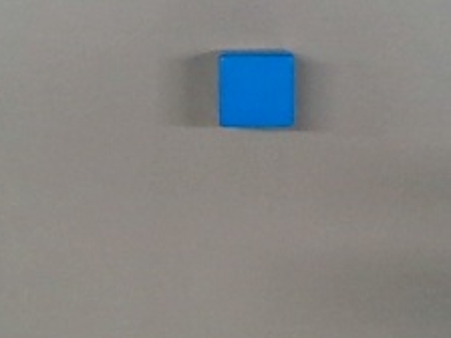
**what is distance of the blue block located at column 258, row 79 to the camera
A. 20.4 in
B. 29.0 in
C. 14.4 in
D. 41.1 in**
A. 20.4 in

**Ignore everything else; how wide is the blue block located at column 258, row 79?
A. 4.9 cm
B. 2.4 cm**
A. 4.9 cm

